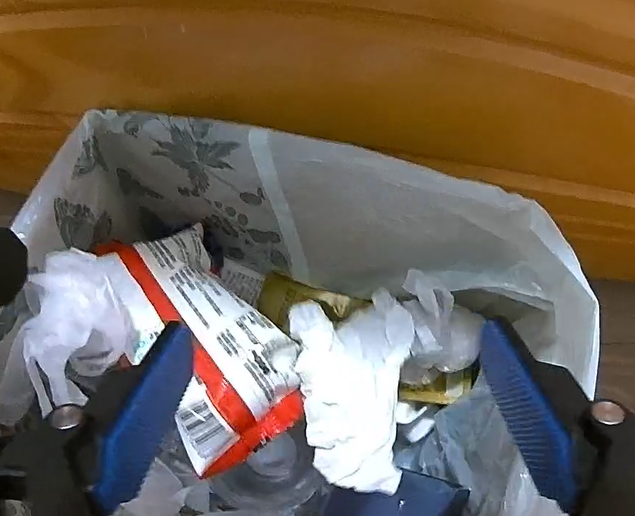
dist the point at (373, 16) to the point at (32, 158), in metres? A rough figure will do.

0.27 metres

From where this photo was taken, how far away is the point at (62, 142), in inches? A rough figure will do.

10 inches

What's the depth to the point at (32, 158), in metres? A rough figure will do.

0.28 metres

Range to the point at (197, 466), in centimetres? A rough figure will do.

18 centimetres

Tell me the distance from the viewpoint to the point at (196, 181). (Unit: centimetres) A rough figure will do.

22 centimetres

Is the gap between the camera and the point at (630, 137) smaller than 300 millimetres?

yes

